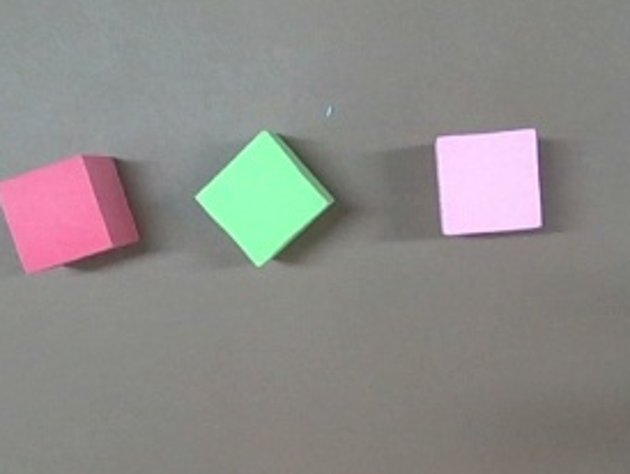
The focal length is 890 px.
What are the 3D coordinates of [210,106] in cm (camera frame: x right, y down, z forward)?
(-6.9, -8.5, 61.9)

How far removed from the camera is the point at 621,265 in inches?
23.45

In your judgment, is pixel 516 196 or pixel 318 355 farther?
pixel 318 355

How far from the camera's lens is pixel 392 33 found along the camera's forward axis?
0.603 meters

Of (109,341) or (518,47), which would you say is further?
(109,341)

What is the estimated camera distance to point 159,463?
63.8 cm

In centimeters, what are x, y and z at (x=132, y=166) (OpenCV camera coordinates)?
(-12.3, -4.6, 62.7)

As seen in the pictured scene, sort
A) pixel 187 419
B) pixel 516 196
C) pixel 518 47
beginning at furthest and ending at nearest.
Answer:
pixel 187 419
pixel 518 47
pixel 516 196

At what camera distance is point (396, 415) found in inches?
24.32

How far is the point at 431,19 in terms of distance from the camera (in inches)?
23.63

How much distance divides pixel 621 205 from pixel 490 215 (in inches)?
4.50

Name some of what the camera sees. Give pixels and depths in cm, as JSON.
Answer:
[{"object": "green cube", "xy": [265, 196], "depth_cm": 56.9}, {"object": "red cube", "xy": [67, 210], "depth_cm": 57.9}]

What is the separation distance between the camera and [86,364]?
25.16 inches

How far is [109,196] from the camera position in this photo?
600 millimetres

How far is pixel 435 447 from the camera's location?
2.021ft

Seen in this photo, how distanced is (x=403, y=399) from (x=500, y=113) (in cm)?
20.5

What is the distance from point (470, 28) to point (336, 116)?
104mm

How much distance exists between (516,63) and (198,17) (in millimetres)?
212
